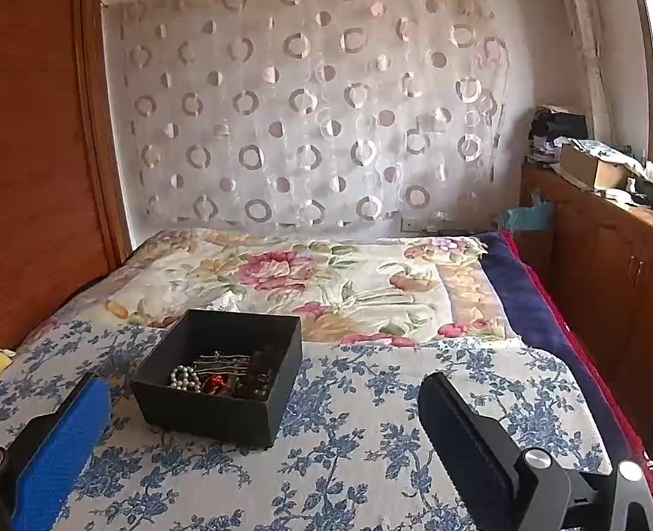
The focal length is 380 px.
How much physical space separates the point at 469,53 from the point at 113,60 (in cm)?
211.7

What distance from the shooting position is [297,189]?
2.174 metres

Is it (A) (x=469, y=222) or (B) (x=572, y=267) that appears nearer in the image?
(B) (x=572, y=267)

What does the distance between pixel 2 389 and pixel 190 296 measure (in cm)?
81.0

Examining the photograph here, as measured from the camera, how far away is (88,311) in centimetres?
87.8

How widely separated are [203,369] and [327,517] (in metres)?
0.192

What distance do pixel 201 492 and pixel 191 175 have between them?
217.1cm

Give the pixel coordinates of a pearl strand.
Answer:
[183, 380]

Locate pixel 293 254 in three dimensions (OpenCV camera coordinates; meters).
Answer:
(-0.123, -0.042, 1.406)

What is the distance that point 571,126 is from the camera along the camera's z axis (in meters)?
1.673

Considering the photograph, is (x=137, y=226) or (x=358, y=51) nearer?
(x=358, y=51)

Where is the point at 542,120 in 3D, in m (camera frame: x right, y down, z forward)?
(1.252, -0.802, 1.805)

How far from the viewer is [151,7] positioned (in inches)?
68.61

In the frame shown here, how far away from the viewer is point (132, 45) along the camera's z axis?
72.18 inches

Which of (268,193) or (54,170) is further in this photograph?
(268,193)

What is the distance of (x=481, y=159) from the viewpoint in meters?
2.005

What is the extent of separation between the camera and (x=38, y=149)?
90.2cm

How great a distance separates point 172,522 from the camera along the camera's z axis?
0.217 meters
